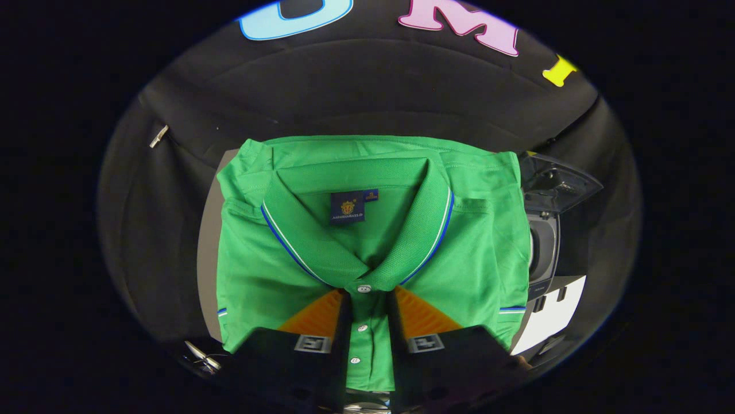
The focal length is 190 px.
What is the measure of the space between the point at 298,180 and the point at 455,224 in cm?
16.3

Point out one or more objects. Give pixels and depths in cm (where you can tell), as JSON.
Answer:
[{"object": "white panel", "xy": [551, 319]}, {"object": "washing machine", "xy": [544, 253]}, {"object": "folded green polo shirt", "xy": [367, 230], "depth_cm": 16.9}]

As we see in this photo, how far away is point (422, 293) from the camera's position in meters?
0.140

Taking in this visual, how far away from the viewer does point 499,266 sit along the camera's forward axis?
0.158 metres

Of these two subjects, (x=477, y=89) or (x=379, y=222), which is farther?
(x=477, y=89)

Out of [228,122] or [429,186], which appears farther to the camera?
[228,122]

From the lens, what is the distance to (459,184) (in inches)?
7.46

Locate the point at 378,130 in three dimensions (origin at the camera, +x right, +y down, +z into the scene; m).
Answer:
(0.028, -0.360, 0.641)

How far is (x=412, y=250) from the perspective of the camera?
14.7cm

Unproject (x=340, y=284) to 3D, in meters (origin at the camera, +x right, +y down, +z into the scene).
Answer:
(-0.024, 0.064, 0.140)

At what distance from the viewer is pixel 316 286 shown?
0.486 feet

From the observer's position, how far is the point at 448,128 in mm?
614

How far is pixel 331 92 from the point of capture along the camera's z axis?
17.88 inches

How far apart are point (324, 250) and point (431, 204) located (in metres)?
0.103

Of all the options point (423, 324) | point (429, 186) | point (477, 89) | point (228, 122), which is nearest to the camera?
point (423, 324)

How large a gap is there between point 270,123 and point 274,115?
56 millimetres

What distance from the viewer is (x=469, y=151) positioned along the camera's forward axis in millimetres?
213

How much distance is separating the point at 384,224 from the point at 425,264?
5.5cm
